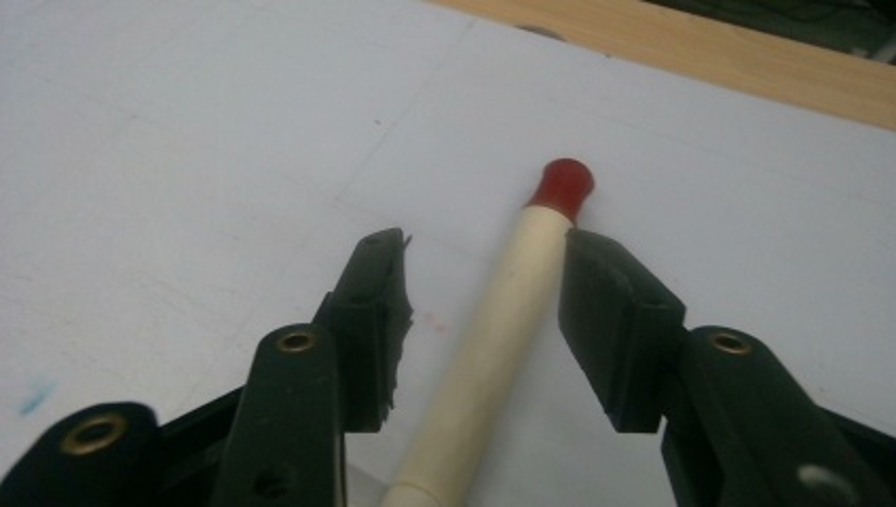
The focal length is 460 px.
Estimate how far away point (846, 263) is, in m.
0.185
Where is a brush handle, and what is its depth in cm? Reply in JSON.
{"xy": [497, 339], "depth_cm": 14.9}
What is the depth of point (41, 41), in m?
0.257
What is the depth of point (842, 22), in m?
1.446
